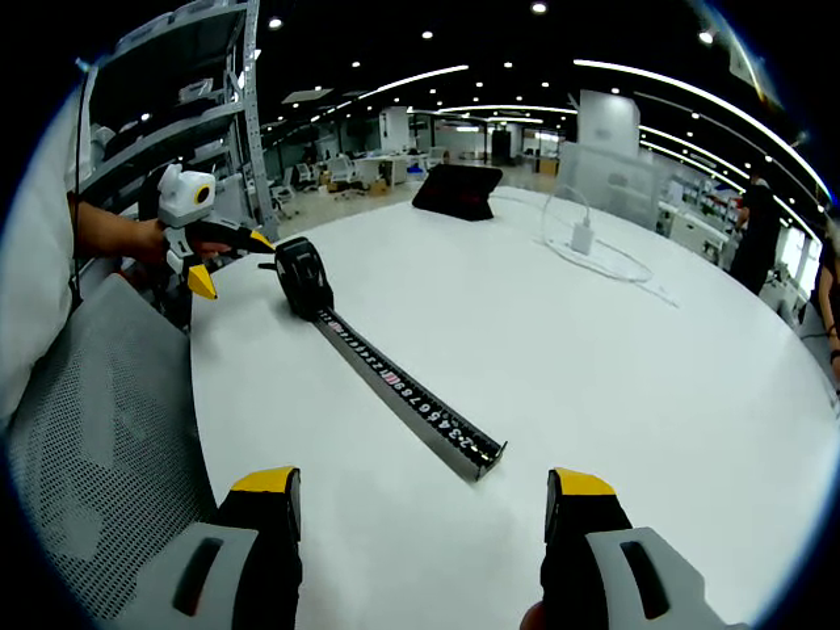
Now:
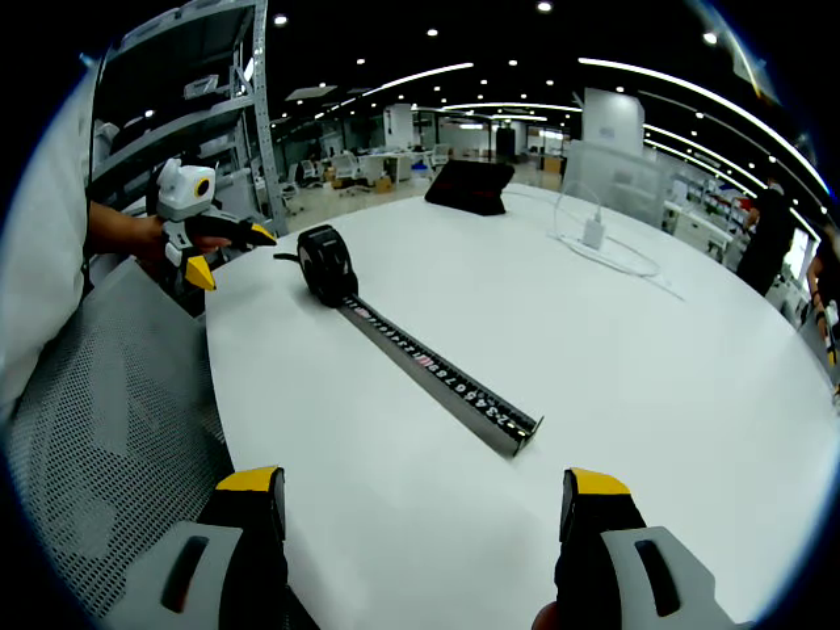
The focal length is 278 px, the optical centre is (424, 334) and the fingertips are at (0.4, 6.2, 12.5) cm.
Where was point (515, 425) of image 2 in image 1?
[478, 448]
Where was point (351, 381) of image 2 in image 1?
[320, 397]
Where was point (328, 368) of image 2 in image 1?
[300, 383]
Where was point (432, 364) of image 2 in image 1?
[398, 382]
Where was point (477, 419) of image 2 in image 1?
[439, 441]
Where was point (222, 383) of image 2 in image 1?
[204, 397]
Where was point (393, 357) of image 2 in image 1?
[361, 374]
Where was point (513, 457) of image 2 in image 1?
[476, 481]
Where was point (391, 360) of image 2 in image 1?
[360, 377]
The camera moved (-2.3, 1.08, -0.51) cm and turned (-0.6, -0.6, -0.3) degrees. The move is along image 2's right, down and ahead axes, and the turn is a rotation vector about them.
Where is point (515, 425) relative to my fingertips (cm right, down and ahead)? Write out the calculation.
Match in image 1: (478, 448)
Lens distortion: too large to triangulate
Depth by eye ≈ 16.2 cm
Right of the camera ≈ 5.7 cm
Down from the camera ≈ 5.7 cm
Offset = (right, down, depth) − fingertips = (5.7, 5.7, 16.2) − (0.4, 6.2, 12.5) = (5.3, -0.5, 3.7) cm
Between the fingers? no
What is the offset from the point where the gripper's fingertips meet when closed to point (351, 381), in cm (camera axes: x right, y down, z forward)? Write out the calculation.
Match in image 1: (320, 397)
Lens distortion: too large to triangulate
Depth by eye ≈ 21.0 cm
Right of the camera ≈ -5.7 cm
Down from the camera ≈ 3.7 cm
Offset = (right, down, depth) − fingertips = (-5.7, 3.7, 21.0) − (0.4, 6.2, 12.5) = (-6.1, -2.5, 8.5) cm
Between the fingers? no
